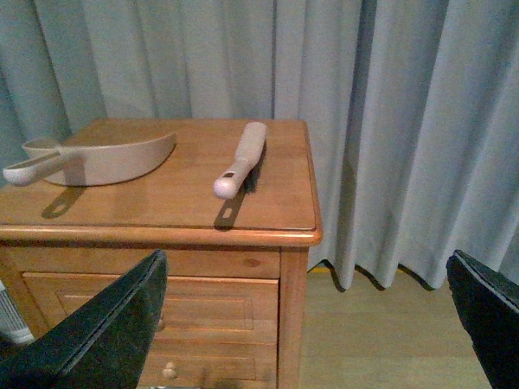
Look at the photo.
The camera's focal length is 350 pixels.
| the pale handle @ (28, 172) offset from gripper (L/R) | left by 0.295 meters |
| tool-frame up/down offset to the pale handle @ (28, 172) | down by 0.115 meters |
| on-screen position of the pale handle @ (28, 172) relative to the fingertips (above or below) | above |
